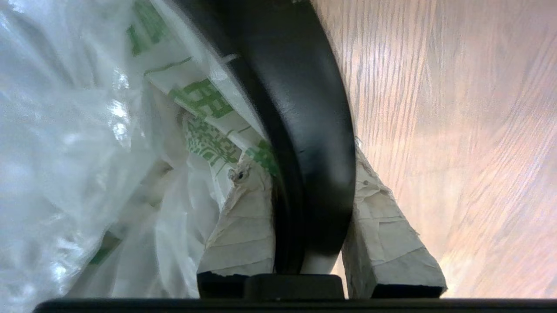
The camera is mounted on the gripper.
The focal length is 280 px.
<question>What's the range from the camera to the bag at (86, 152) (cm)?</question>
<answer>37.9</answer>
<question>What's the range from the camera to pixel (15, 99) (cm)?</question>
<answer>34.2</answer>
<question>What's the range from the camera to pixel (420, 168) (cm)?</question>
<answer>54.6</answer>
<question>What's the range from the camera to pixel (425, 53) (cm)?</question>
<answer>42.5</answer>
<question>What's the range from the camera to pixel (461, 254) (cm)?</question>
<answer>68.0</answer>
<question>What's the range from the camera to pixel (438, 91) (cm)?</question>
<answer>46.5</answer>
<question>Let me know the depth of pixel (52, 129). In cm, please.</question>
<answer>36.5</answer>
